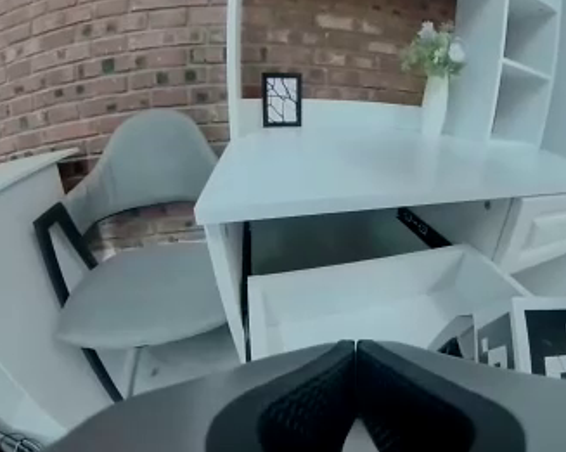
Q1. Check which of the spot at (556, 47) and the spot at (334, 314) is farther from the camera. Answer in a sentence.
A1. The spot at (556, 47) is further away.

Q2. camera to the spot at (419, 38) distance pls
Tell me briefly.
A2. 51.8 cm or so.

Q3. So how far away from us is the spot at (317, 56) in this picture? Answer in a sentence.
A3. The spot at (317, 56) sits about 71.8 cm away.

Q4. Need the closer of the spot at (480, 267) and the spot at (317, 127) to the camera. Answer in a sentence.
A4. I'd say the spot at (480, 267).

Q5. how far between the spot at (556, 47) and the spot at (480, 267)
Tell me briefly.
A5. 86.5 cm or so.

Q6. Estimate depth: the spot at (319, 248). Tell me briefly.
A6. Roughly 49.5 cm.

